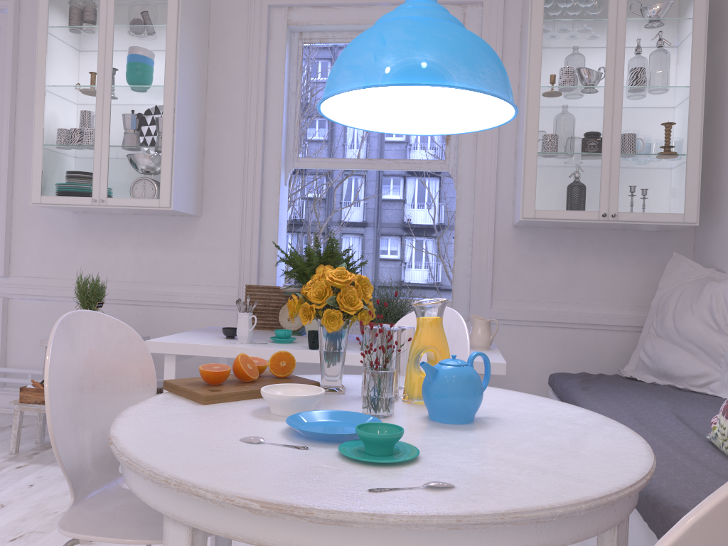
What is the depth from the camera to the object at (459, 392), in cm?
144.5
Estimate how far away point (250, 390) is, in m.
1.660
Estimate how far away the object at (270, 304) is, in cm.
334.8
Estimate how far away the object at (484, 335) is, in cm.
291.1
